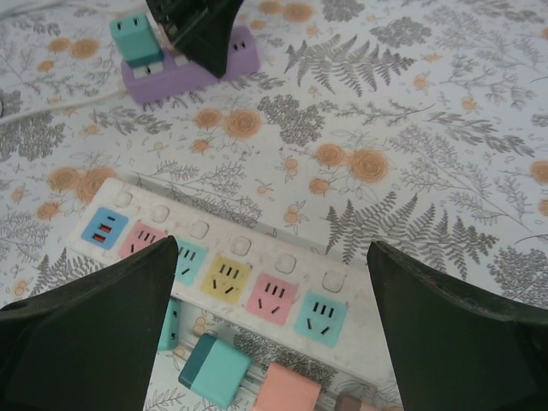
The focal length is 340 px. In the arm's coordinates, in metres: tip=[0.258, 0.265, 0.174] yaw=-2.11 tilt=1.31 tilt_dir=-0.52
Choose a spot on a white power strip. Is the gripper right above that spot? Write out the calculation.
White power strip: at (311, 303)
Where the gripper would land: (289, 300)
Gap right in the picture ≈ 0.017 m
Gap up in the picture ≈ -0.003 m
Picture right, in the arm's axes = (cos(yaw), sin(yaw)) = (cos(-2.11), sin(-2.11)) = (-0.513, -0.858)
Picture up, in the arm's axes = (-sin(yaw), cos(yaw)) = (0.858, -0.513)
Move = gap right × picture right + gap up × picture up = 0.017 × (-0.513, -0.858) + (-0.003) × (0.858, -0.513) = (-0.011, -0.013) m
New position = tip + move = (0.258, 0.265) + (-0.011, -0.013) = (0.247, 0.252) m
Length of the move = √((-0.011)² + (-0.013)²) = 0.017 m
Lined up (within 0.02 m)? 0.017 < 0.02, so yes
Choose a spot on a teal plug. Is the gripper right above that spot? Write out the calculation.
Teal plug: at (168, 342)
Where the gripper would land: (289, 300)
Gap right in the picture ≈ -0.100 m
Gap up in the picture ≈ -0.032 m
Picture right, in the arm's axes = (cos(yaw), sin(yaw)) = (cos(-2.11), sin(-2.11)) = (-0.513, -0.858)
Picture up, in the arm's axes = (-sin(yaw), cos(yaw)) = (0.858, -0.513)
Move = gap right × picture right + gap up × picture up = -0.100 × (-0.513, -0.858) + (-0.032) × (0.858, -0.513) = (0.024, 0.102) m
New position = tip + move = (0.258, 0.265) + (0.024, 0.102) = (0.282, 0.367) m
Length of the move = √(0.024² + 0.102²) = 0.105 m
Lined up (within 0.02 m)? 0.105 ≥ 0.02, so no
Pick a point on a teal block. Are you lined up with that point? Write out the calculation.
Teal block: at (132, 32)
Where the gripper would land: (289, 300)
Gap right in the picture ≈ -0.160 m
Gap up in the picture ≈ 0.269 m
Picture right, in the arm's axes = (cos(yaw), sin(yaw)) = (cos(-2.11), sin(-2.11)) = (-0.513, -0.858)
Picture up, in the arm's axes = (-sin(yaw), cos(yaw)) = (0.858, -0.513)
Move = gap right × picture right + gap up × picture up = -0.160 × (-0.513, -0.858) + 0.269 × (0.858, -0.513) = (0.313, -0.001) m
New position = tip + move = (0.258, 0.265) + (0.313, -0.001) = (0.571, 0.264) m
Length of the move = √(0.313² + (-0.001)²) = 0.313 m
Lined up (within 0.02 m)? 0.313 ≥ 0.02, so no
